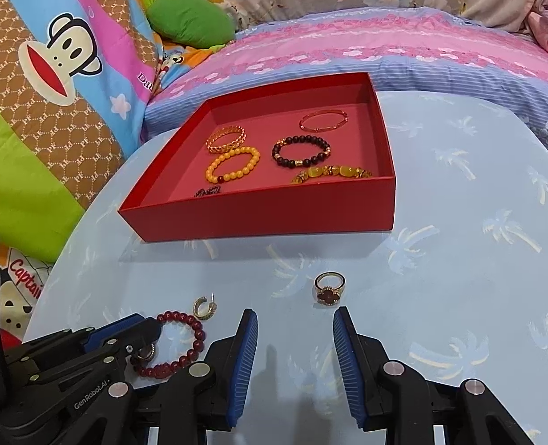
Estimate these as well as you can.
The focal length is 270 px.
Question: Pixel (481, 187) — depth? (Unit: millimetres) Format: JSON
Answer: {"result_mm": 195}

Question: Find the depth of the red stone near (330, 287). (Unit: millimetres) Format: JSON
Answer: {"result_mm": 165}

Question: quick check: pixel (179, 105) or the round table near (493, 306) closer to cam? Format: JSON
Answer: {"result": "round table near (493, 306)"}

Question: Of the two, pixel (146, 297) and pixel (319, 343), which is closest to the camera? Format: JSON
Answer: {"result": "pixel (319, 343)"}

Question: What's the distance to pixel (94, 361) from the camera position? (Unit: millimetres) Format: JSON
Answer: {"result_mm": 113}

